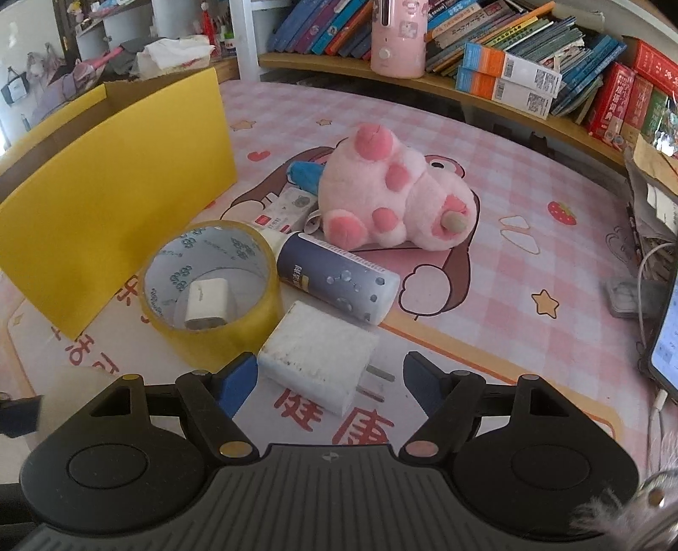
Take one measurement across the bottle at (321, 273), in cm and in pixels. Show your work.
True span ~ 3.2 cm
Opposite edges: (312, 295), (334, 246)
Span in pixels = sqrt((334 - 312)**2 + (295 - 246)**2) = 54 px
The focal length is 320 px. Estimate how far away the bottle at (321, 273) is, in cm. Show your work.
Distance from the camera = focal length * true span / span in pixels = 320 * 3.2 / 54 = 19.0 cm
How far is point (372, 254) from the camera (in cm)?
22.8
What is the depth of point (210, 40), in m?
0.518
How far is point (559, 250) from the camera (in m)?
0.228
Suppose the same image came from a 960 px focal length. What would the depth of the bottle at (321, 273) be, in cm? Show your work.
Distance from the camera = focal length * true span / span in pixels = 960 * 3.2 / 54 = 56.9 cm
